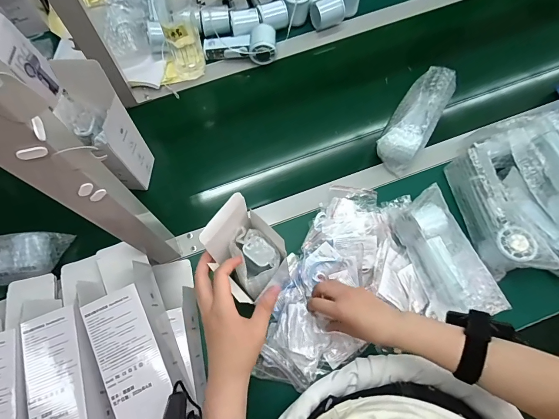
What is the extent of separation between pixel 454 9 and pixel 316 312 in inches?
62.07

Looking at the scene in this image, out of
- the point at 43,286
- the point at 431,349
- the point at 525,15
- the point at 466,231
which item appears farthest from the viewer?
the point at 525,15

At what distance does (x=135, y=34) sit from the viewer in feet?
2.12

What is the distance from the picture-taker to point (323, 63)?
2.13m

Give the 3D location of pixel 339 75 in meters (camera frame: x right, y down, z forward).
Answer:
(0.375, -0.852, 2.138)

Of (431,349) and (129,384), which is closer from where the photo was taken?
(129,384)

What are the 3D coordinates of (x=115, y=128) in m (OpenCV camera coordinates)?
(-0.248, -0.122, 0.472)

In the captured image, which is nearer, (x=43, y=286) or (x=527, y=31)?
(x=43, y=286)

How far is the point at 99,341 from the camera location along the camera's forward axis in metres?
0.38

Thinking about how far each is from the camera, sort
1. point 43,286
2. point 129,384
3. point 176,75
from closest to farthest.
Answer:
point 129,384
point 43,286
point 176,75

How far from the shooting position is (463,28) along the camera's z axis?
1495mm

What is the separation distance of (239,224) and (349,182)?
46.1 centimetres

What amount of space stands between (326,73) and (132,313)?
6.898 ft

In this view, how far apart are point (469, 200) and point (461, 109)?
24.8cm

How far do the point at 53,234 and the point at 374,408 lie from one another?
1.771 ft

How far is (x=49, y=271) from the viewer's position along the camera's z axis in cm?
50.5

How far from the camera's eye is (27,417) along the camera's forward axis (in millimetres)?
353

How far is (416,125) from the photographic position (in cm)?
59.6

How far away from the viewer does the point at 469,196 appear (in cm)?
58.5

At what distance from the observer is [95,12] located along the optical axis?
0.63m

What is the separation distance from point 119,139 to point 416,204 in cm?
48.3

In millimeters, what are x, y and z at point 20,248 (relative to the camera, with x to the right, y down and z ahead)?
(-421, 63, 496)

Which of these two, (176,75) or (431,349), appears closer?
(431,349)
